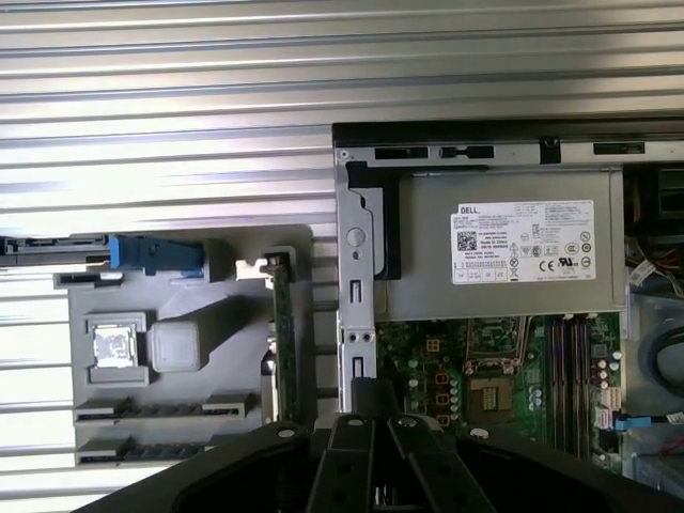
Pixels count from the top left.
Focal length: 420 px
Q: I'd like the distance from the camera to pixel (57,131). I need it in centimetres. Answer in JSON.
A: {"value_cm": 37.7}
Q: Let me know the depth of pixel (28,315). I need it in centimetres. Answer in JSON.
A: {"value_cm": 37.8}
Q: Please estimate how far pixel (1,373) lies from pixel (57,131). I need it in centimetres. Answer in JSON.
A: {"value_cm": 22.5}
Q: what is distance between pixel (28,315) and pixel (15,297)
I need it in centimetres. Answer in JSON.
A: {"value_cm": 2.0}
